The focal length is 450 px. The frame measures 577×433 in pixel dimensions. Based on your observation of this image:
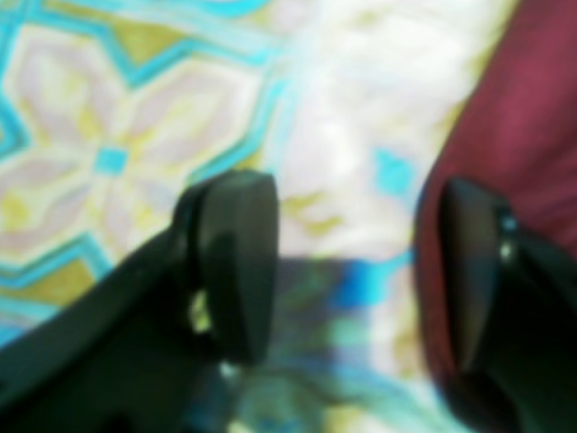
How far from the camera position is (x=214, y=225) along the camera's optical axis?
0.09 meters

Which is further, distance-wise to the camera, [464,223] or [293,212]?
[293,212]

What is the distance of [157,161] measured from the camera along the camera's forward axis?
0.418 ft

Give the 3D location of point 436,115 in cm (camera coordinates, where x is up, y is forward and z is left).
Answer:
(2.8, 12.3, -4.2)

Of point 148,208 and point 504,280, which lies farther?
point 148,208

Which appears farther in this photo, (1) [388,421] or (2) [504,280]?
(1) [388,421]

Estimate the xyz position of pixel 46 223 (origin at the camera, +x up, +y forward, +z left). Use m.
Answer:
(-0.002, 0.128, 0.062)

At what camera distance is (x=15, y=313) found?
125 mm

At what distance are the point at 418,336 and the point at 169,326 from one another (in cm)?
6.5

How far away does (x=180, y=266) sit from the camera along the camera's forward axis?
0.277 feet

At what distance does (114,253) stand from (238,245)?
0.05m

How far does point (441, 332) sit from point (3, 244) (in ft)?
0.38

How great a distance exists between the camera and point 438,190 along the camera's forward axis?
0.395ft

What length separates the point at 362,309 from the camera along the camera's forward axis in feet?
0.38

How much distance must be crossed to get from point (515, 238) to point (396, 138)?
5.3 cm

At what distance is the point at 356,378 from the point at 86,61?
0.11 metres

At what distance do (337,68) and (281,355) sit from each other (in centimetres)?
8.0

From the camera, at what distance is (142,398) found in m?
0.08

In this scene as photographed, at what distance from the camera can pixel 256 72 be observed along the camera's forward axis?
128 millimetres

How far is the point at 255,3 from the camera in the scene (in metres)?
0.13

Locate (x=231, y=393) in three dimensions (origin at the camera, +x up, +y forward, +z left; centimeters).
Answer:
(-4.6, 11.8, 1.4)
